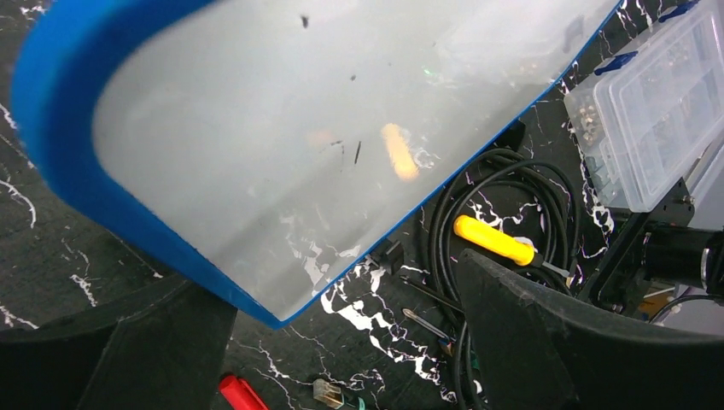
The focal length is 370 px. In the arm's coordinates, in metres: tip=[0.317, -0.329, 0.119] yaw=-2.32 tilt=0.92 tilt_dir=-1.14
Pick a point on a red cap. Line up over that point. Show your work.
Red cap: pixel (240, 395)
Going straight down, the gripper lands at: (282, 228)
Offset right in the image: about -0.030 m
Offset up in the image: about -0.100 m
Image right, in the arm's axes = (cos(yaw), sin(yaw)) = (cos(-2.32), sin(-2.32)) = (-0.681, -0.732)
Image up, in the arm's axes = (-sin(yaw), cos(yaw)) = (0.732, -0.681)
Move = offset right * image right + offset up * image up = -0.030 * (-0.681, -0.732) + (-0.100) * (0.732, -0.681) = (-0.053, 0.090) m
Goal = tip + move = (0.317, -0.329) + (-0.053, 0.090) = (0.264, -0.239) m
Length of the move = sqrt((-0.053)^2 + 0.090^2) = 0.104 m
Lined up already (within 0.02 m)? 0.104 >= 0.02, so no
